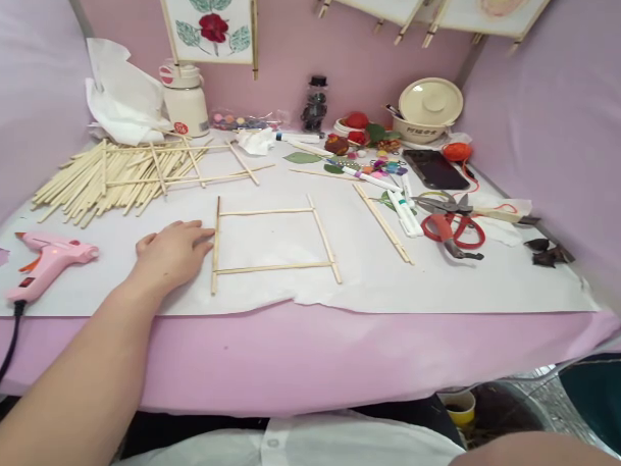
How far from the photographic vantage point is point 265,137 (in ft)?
2.150

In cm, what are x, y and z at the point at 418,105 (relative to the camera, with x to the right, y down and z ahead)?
(22.5, -35.7, 69.7)

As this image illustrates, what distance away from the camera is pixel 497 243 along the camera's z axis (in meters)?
0.508

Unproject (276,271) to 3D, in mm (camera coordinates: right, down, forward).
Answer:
(-44, 64, 413)

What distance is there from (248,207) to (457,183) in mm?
403

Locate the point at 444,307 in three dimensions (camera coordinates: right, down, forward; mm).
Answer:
(157, 117, 406)

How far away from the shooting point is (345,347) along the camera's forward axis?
35.0 cm

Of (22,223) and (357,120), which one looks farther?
(357,120)

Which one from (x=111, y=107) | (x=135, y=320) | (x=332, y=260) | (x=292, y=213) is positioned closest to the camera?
(x=135, y=320)

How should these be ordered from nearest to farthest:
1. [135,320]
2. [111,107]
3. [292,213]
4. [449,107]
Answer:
[135,320] → [292,213] → [111,107] → [449,107]

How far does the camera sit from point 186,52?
0.507m

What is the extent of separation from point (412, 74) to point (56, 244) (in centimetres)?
80.3

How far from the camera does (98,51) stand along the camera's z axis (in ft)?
1.931

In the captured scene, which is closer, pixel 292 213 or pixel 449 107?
pixel 292 213

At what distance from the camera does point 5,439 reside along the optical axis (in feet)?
0.749

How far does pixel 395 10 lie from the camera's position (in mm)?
493

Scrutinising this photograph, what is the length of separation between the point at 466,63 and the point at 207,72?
552mm

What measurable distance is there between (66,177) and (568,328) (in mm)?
786

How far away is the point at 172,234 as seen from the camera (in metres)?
0.382

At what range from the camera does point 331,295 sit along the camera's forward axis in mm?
393

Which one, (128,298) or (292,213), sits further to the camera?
(292,213)

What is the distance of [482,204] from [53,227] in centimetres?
67.1

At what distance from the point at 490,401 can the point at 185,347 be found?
2.799 feet
